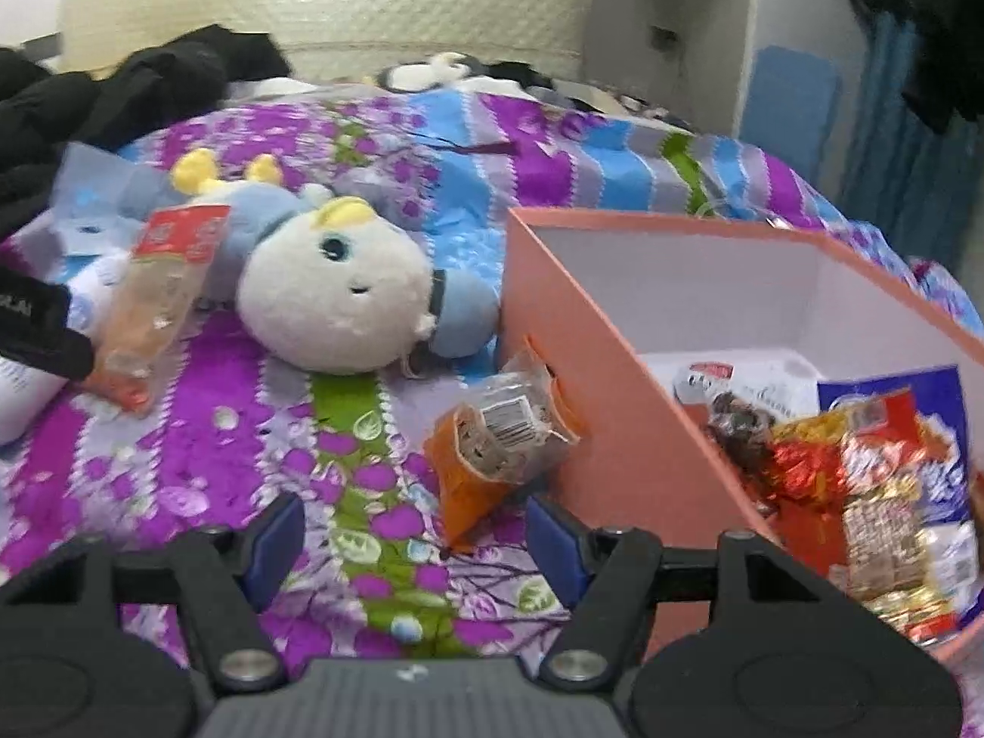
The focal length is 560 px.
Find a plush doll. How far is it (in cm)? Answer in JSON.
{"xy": [332, 285], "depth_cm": 34.6}
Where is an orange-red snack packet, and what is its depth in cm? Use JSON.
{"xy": [512, 429], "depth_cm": 26.2}
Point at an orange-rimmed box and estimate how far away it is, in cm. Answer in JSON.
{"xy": [622, 299], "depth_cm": 40.9}
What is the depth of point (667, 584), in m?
0.082
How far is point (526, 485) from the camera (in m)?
0.307
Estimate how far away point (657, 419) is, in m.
0.184
